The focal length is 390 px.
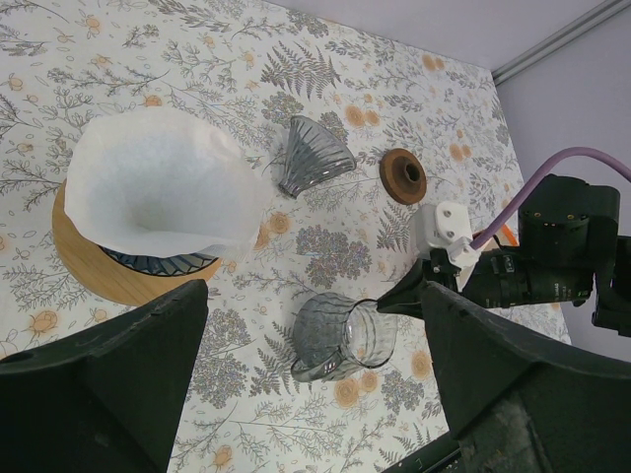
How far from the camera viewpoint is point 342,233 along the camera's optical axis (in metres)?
0.565

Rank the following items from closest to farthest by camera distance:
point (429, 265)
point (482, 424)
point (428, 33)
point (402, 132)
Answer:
point (482, 424) → point (429, 265) → point (402, 132) → point (428, 33)

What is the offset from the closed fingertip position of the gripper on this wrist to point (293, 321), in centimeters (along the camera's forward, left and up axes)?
(33.8, 2.8, -8.4)

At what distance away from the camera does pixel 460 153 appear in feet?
2.596

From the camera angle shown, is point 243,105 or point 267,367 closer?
point 267,367

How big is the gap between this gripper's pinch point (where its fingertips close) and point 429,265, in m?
0.231

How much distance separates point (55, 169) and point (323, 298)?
0.321 metres

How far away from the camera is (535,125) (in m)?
0.913

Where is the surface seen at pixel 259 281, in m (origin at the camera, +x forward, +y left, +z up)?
(0.474, 0.070, -0.051)

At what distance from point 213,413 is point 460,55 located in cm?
87.4

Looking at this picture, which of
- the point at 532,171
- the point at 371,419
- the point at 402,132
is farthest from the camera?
the point at 532,171

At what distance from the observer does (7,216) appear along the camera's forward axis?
349 millimetres

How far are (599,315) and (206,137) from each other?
0.337 meters

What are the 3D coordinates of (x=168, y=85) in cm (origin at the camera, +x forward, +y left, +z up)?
(46.7, 18.2, 19.0)

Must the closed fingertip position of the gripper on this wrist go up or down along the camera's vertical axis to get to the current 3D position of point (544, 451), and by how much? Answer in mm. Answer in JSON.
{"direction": "down", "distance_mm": 20}

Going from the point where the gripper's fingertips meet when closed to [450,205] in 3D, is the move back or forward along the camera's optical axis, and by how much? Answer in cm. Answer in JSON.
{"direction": "forward", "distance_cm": 16.7}

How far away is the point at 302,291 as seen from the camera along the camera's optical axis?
504 millimetres

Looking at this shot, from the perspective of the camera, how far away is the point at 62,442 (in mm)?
67

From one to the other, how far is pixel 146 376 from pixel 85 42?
46.8cm

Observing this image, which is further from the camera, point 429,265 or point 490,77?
point 490,77

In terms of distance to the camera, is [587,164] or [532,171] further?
[532,171]

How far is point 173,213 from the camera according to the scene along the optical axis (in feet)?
0.874

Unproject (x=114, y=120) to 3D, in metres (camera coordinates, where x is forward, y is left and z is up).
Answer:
(0.213, 0.113, 0.067)

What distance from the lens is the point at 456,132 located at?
0.800 meters

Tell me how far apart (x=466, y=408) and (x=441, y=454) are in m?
0.566

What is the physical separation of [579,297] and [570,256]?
2.29 inches

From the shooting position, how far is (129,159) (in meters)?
0.234
